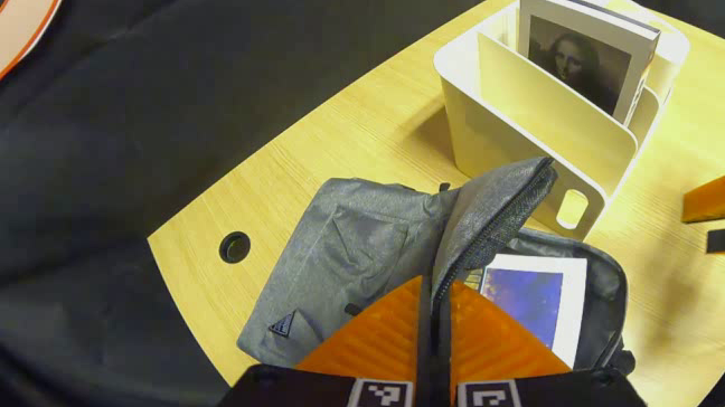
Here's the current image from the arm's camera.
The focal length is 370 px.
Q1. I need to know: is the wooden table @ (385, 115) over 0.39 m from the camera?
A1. Yes.

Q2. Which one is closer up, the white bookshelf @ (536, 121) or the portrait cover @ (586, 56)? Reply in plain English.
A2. The portrait cover is closer.

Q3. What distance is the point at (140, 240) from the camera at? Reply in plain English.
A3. 0.564 m from the camera.

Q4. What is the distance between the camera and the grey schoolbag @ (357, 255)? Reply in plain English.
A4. It's roughly 0.431 m from the lens.

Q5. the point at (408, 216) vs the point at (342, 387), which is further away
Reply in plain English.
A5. The point at (408, 216) is further.

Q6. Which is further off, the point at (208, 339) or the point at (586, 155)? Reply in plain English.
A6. That would be the point at (208, 339).

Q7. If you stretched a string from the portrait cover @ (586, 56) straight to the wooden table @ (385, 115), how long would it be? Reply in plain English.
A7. Just about 0.348 m.

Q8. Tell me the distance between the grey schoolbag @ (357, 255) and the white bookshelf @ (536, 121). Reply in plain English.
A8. Around 0.297 m, point to point.

